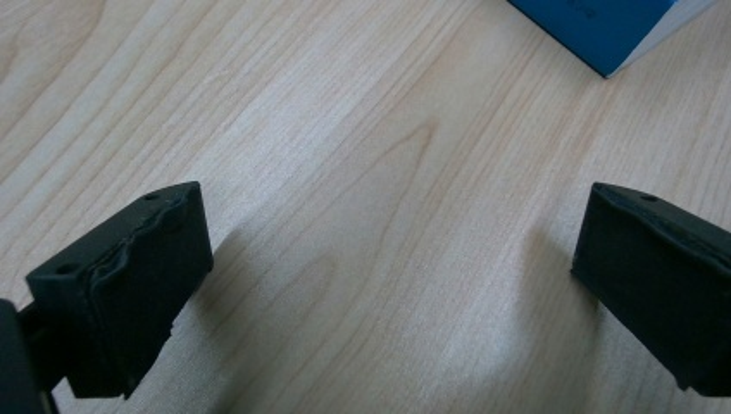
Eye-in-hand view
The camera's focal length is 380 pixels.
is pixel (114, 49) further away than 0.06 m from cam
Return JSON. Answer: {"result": true}
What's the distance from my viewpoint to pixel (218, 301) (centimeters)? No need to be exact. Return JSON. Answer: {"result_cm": 9}
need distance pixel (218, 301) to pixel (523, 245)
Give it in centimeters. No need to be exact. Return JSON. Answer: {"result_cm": 8}
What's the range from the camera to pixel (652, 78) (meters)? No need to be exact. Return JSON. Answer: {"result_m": 0.12}
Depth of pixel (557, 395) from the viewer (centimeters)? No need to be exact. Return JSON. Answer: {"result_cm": 8}
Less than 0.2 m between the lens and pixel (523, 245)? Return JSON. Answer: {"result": true}
